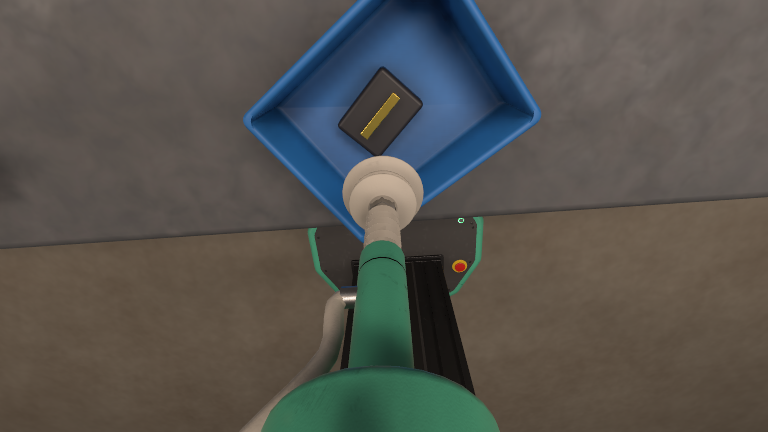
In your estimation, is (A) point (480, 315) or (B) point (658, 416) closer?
(A) point (480, 315)

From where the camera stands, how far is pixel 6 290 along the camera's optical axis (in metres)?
1.462

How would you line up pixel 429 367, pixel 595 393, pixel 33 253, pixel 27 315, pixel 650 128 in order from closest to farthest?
1. pixel 650 128
2. pixel 429 367
3. pixel 33 253
4. pixel 27 315
5. pixel 595 393

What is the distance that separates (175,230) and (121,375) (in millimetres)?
1774

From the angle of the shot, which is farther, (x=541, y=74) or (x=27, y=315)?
(x=27, y=315)

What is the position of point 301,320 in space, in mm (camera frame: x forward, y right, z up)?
(1538, -371, -469)

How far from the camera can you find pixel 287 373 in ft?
5.559

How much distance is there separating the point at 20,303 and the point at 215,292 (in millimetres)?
867

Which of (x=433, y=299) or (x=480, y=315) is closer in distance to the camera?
(x=433, y=299)

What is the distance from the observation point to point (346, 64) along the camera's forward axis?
1.218 ft

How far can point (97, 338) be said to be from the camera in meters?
1.588

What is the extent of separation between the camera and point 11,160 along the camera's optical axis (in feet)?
1.398

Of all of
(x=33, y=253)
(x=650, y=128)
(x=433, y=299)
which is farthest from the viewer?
(x=33, y=253)

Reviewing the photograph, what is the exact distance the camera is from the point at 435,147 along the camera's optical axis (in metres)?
0.412

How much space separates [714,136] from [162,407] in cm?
238.0

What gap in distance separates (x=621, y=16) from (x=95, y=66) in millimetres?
567

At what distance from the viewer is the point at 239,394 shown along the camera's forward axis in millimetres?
1766

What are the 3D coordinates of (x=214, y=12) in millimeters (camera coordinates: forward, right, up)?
(355, -176, 211)

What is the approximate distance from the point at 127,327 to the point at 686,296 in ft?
8.127

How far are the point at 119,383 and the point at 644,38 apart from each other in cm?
235.2

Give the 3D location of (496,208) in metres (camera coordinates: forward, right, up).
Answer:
(0.456, 0.150, 0.010)

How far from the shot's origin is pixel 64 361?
65.24 inches

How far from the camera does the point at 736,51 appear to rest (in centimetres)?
37.1
